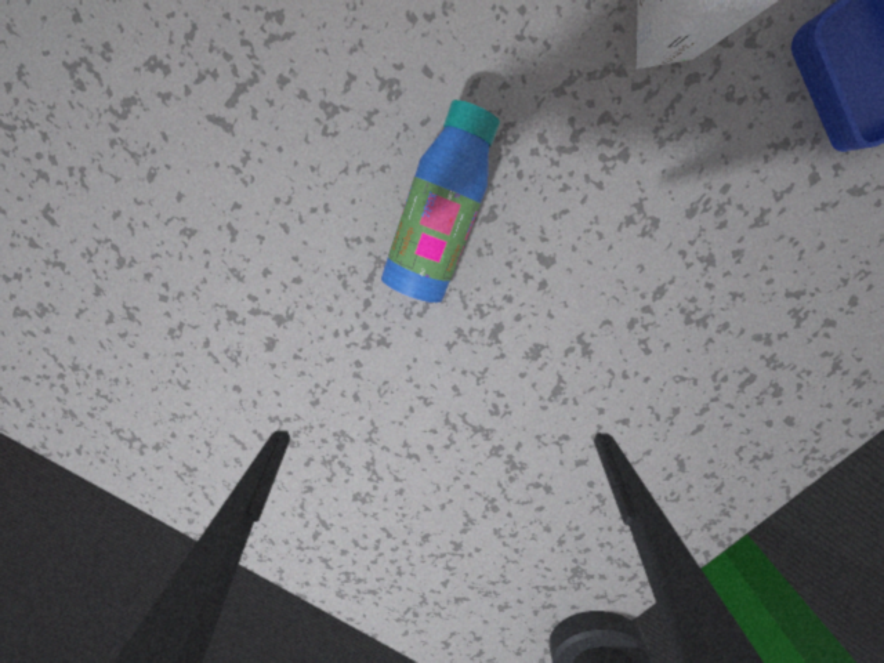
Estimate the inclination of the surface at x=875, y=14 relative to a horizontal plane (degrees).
0°
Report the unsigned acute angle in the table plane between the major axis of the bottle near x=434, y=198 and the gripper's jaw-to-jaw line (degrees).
69°
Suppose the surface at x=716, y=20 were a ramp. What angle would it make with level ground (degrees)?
90°
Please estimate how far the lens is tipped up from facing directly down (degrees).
18°
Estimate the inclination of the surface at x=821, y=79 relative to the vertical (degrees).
0°
